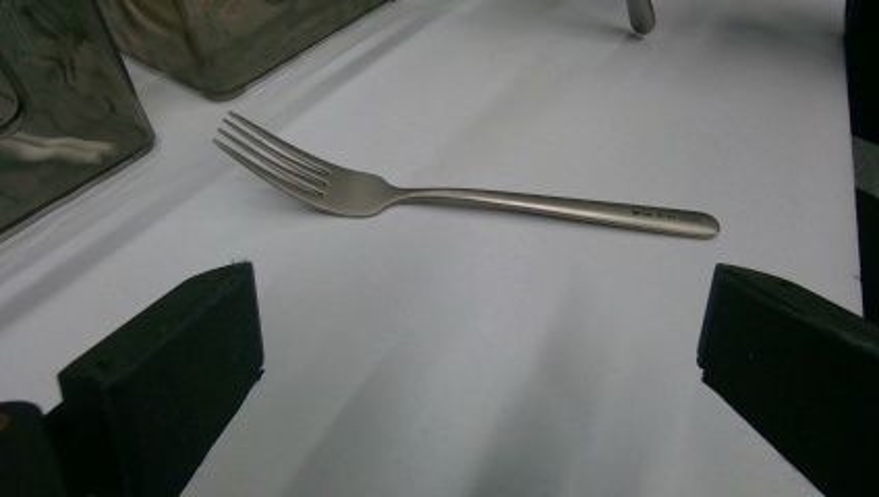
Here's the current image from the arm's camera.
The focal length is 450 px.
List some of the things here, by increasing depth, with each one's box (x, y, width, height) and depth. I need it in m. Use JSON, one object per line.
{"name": "transparent gray plastic container", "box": [0, 0, 153, 240], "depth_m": 0.146}
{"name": "silver metal fork", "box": [214, 112, 505, 126], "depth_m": 0.172}
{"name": "transparent gray plastic container", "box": [97, 0, 291, 99], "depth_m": 0.184}
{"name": "metal utensil handle", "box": [398, 188, 321, 50], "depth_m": 0.184}

